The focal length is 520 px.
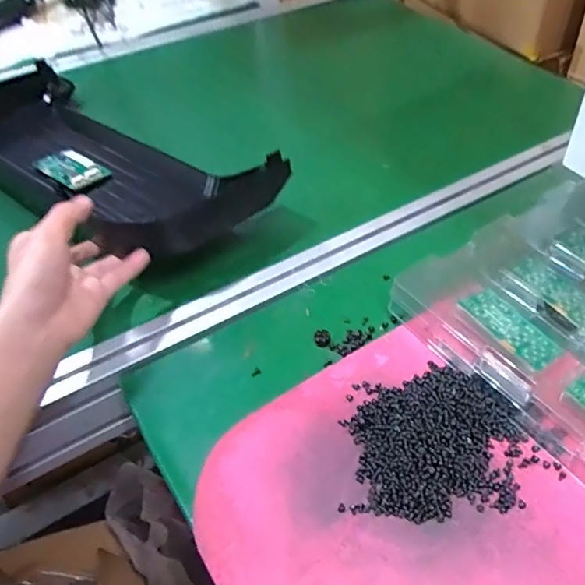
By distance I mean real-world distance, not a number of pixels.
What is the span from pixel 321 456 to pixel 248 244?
0.257 metres

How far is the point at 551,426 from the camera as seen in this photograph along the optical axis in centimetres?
36.4

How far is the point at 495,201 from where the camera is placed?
0.586 meters

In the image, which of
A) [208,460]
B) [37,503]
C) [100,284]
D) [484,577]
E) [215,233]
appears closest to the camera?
[484,577]

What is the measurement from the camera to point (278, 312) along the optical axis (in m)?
0.495

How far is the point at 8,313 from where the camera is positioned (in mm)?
383

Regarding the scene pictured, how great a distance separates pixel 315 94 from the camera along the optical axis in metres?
1.201

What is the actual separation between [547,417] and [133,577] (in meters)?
0.757

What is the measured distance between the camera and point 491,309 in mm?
442

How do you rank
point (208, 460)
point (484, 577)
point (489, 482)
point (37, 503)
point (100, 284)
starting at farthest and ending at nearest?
1. point (37, 503)
2. point (100, 284)
3. point (208, 460)
4. point (489, 482)
5. point (484, 577)

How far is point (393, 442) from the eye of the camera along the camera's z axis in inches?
14.28

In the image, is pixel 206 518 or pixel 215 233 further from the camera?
pixel 215 233

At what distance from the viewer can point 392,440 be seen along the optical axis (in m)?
0.364

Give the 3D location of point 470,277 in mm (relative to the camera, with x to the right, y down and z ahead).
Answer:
(170, -12, 480)

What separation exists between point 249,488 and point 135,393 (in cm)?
13.9

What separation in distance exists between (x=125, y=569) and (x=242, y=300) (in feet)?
1.962

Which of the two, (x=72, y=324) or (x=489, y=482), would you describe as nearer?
(x=489, y=482)

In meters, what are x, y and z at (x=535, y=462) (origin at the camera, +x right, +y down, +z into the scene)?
(0.178, 0.125, 0.347)

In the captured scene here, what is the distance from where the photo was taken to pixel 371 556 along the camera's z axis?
0.318m

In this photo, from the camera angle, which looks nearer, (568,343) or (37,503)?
(568,343)

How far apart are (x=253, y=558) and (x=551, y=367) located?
0.270 metres

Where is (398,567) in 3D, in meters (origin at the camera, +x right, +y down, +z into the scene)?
(0.068, 0.180, 0.310)

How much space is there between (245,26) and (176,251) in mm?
679
